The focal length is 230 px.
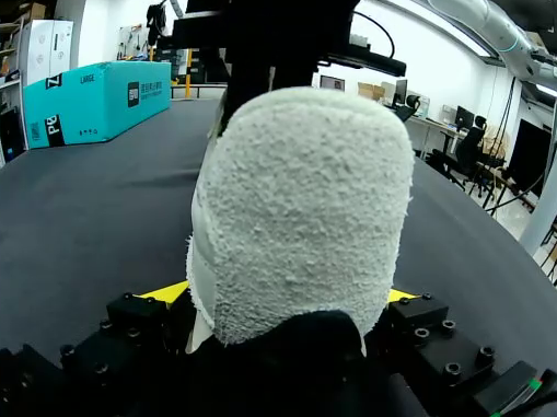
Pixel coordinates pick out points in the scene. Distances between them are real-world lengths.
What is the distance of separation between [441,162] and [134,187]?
3358mm

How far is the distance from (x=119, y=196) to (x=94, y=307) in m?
0.138

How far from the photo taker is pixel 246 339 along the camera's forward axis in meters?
0.062

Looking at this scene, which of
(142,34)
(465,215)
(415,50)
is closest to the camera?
(465,215)

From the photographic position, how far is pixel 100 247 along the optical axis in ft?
0.460

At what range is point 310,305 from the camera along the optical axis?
2.25 inches

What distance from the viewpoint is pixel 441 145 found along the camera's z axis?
3.392 m

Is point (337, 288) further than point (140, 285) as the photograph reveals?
No

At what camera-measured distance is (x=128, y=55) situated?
2.276m

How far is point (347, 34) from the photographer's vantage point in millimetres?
84

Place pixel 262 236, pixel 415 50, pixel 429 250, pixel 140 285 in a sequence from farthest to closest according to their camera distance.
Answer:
pixel 415 50
pixel 429 250
pixel 140 285
pixel 262 236

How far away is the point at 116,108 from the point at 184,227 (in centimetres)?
36.2

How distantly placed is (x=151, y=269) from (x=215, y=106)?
71.8cm

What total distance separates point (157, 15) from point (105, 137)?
8.151ft

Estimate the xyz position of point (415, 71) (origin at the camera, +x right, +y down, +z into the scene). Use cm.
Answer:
(223.5, -219.1, 278.2)

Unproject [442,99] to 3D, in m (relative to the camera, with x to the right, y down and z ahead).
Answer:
(2.974, -1.931, 3.042)

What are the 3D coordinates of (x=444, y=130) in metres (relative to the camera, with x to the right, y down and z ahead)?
(2.722, -1.231, 2.900)

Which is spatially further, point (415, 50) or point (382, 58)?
point (415, 50)

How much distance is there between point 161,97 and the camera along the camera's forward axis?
1.875ft

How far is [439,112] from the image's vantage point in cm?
317.3

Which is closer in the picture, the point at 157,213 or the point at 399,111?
the point at 157,213

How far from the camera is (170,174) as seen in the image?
257 mm

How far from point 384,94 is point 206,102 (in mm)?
2946
